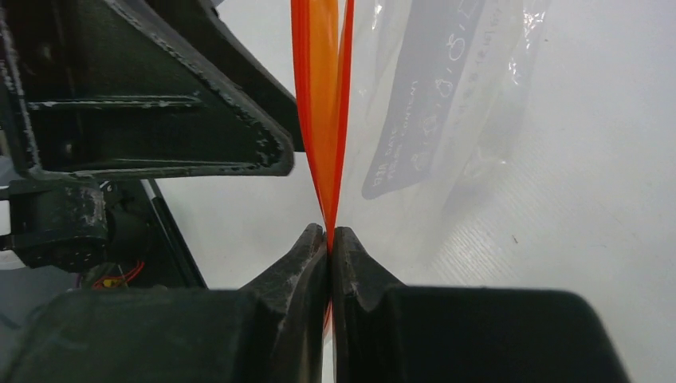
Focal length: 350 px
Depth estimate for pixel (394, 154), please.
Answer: 38.1 centimetres, roughly.
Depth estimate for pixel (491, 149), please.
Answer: 35.4 centimetres, roughly.
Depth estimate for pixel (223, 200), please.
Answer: 42.6 centimetres, roughly.
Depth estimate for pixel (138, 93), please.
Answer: 11.0 centimetres, roughly.
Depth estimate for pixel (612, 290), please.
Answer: 29.7 centimetres, roughly.
